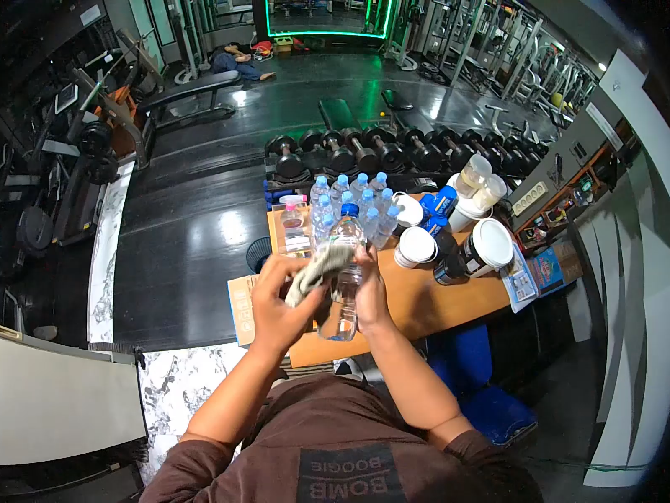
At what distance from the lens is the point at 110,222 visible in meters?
1.682

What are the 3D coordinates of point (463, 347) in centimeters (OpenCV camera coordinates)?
(65.2, 46.1, 110.1)

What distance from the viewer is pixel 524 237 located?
107.7 cm

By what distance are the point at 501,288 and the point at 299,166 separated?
102.1cm

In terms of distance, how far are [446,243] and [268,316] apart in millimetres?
1036

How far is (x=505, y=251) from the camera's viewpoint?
0.825m

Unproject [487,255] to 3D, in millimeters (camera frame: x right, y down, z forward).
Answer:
(558, 8, 817)

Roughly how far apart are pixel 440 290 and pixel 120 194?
2716 mm

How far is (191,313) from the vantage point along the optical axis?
1.510 meters

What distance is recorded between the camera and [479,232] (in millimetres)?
845

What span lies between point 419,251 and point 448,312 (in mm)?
268

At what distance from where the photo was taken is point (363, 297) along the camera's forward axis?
0.370 m

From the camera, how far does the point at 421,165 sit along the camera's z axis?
3.632 ft

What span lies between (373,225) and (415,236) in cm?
16.6

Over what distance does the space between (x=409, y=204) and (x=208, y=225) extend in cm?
148.1

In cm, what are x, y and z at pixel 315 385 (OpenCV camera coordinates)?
(-3.5, 27.7, 48.3)

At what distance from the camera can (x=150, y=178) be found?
188.3cm

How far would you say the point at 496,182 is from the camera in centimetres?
75.9
